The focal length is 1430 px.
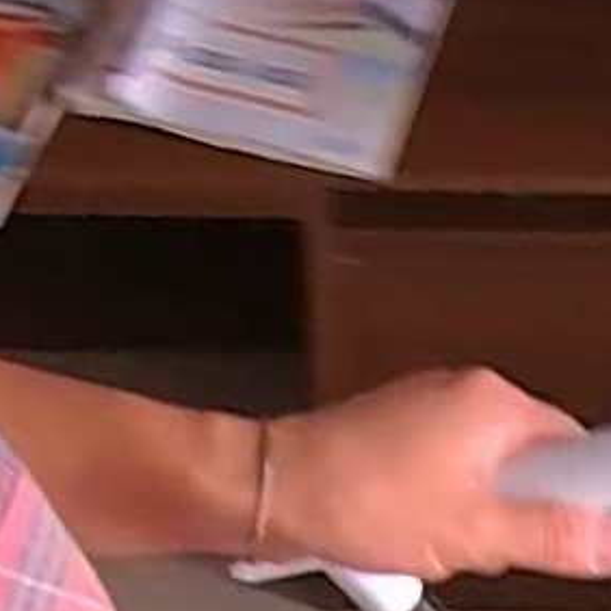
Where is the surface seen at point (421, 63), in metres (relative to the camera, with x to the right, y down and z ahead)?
(0.069, -0.143, 0.855)

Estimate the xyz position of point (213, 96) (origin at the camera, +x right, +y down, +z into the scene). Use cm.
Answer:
(-5.1, -11.7, 81.8)

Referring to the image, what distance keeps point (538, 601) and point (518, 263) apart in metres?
0.538

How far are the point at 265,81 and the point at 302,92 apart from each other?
0.072 feet

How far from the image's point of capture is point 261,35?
0.854 metres

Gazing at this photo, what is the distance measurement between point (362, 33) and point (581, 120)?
0.140m

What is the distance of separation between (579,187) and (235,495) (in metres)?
0.475

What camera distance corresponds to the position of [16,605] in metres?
0.286

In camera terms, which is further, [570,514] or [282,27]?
[282,27]

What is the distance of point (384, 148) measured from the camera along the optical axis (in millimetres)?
821

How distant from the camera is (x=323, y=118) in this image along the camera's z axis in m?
0.822

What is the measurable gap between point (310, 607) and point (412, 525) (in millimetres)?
1006

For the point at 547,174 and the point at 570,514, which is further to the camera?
the point at 547,174

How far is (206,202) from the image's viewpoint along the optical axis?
0.858 meters

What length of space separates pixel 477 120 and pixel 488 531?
0.489m

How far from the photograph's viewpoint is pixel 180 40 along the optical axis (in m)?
0.850

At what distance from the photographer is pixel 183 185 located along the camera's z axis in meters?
0.841

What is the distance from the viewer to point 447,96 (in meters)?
0.874

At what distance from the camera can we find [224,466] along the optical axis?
398 mm

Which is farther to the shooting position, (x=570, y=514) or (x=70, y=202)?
(x=70, y=202)

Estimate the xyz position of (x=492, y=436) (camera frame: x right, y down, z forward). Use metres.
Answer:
(0.055, 0.038, 0.416)
